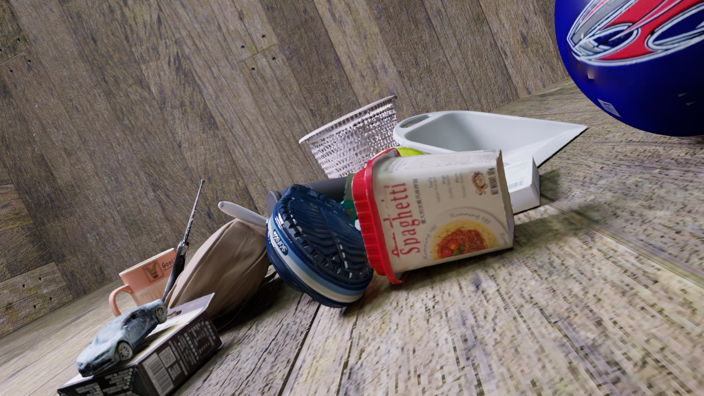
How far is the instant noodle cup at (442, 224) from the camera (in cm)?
46.3
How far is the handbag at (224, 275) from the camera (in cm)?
66.7
